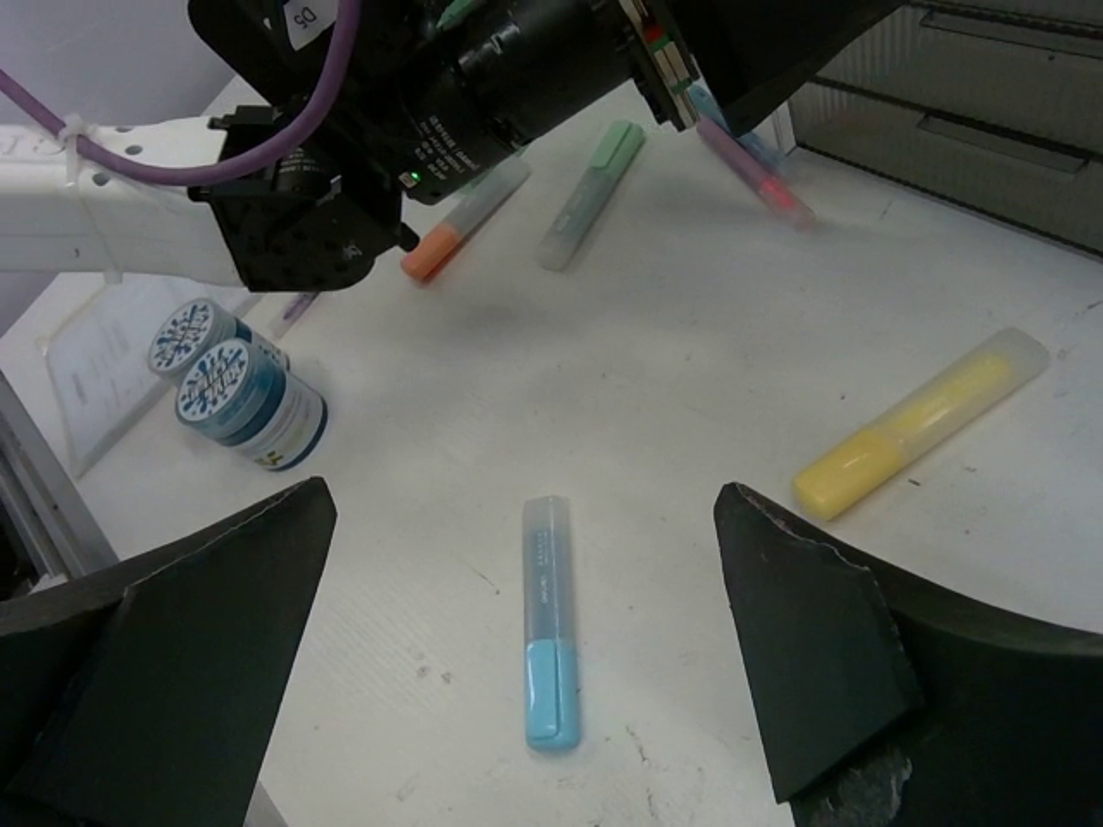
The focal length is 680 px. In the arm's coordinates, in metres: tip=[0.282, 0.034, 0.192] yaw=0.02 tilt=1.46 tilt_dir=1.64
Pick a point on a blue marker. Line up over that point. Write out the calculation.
Blue marker: at (548, 612)
Going straight down, the gripper lands at: (703, 668)
Offset right in the picture ≈ -0.066 m
Offset up in the picture ≈ 0.028 m
Picture right, in the arm's axes = (cos(yaw), sin(yaw)) = (cos(0.02), sin(0.02)) = (1.000, 0.020)
Picture up, in the arm's axes = (-sin(yaw), cos(yaw)) = (-0.020, 1.000)
Move = offset right × picture right + offset up × picture up = -0.066 × (1.000, 0.020) + 0.028 × (-0.020, 1.000) = (-0.067, 0.027) m
Target = tip + move = (0.282, 0.034) + (-0.067, 0.027) = (0.215, 0.061) m
Distance to move = √((-0.067)² + 0.027²) = 0.072 m
Lined up to begin with (within 0.02 m)? 0.072 ≥ 0.02, so no
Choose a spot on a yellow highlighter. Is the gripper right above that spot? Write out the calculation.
Yellow highlighter: at (1009, 360)
Going straight down, the gripper lands at: (703, 668)
Offset right in the picture ≈ 0.146 m
Offset up in the picture ≈ 0.110 m
Picture right, in the arm's axes = (cos(yaw), sin(yaw)) = (cos(0.02), sin(0.02)) = (1.000, 0.020)
Picture up, in the arm's axes = (-sin(yaw), cos(yaw)) = (-0.020, 1.000)
Move = offset right × picture right + offset up × picture up = 0.146 × (1.000, 0.020) + 0.110 × (-0.020, 1.000) = (0.144, 0.113) m
Target = tip + move = (0.282, 0.034) + (0.144, 0.113) = (0.426, 0.147) m
Distance to move = √(0.144² + 0.113²) = 0.183 m
Lined up (within 0.02 m)? 0.183 ≥ 0.02, so no
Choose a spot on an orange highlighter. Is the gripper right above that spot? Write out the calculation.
Orange highlighter: at (461, 219)
Going straight down, the gripper lands at: (703, 668)
Offset right in the picture ≈ -0.135 m
Offset up in the picture ≈ 0.316 m
Picture right, in the arm's axes = (cos(yaw), sin(yaw)) = (cos(0.02), sin(0.02)) = (1.000, 0.020)
Picture up, in the arm's axes = (-sin(yaw), cos(yaw)) = (-0.020, 1.000)
Move = offset right × picture right + offset up × picture up = -0.135 × (1.000, 0.020) + 0.316 × (-0.020, 1.000) = (-0.141, 0.313) m
Target = tip + move = (0.282, 0.034) + (-0.141, 0.313) = (0.141, 0.347) m
Distance to move = √((-0.141)² + 0.313²) = 0.343 m
Lined up (within 0.02 m)? 0.343 ≥ 0.02, so no
